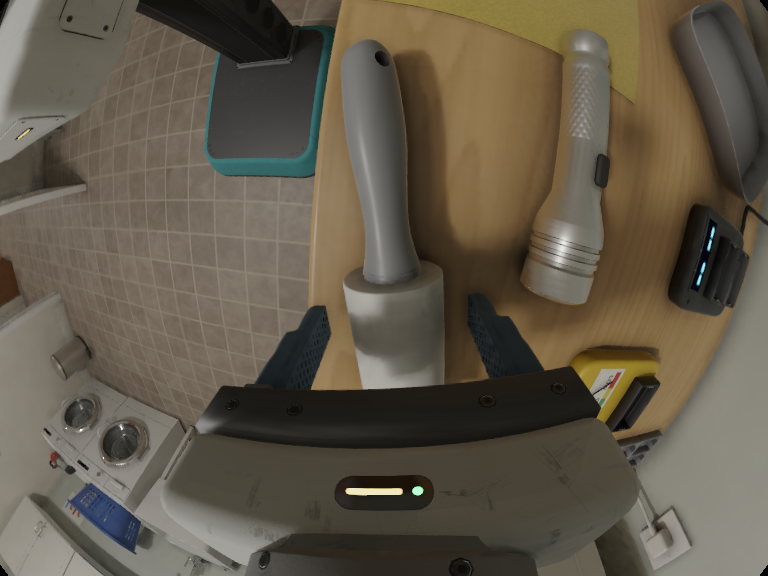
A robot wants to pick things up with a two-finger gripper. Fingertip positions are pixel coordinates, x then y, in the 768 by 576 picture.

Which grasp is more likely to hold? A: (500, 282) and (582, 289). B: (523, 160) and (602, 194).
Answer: B

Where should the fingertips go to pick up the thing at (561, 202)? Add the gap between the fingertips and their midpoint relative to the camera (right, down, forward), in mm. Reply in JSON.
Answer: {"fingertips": [[508, 168], [616, 140]], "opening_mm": 87, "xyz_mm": [109, -80, 130]}

